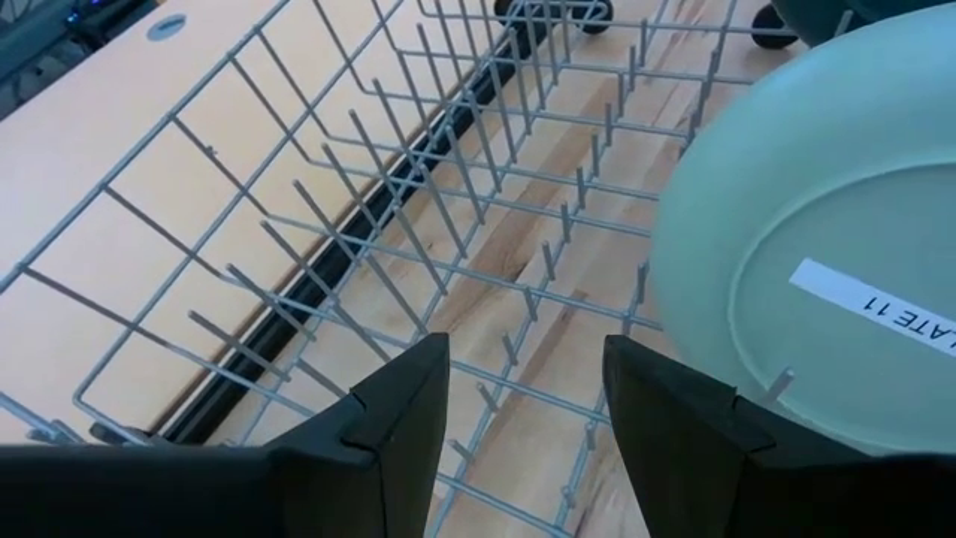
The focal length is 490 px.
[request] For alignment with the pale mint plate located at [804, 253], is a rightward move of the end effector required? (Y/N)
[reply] Y.
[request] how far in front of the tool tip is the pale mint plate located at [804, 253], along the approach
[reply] That'd be 75 millimetres.
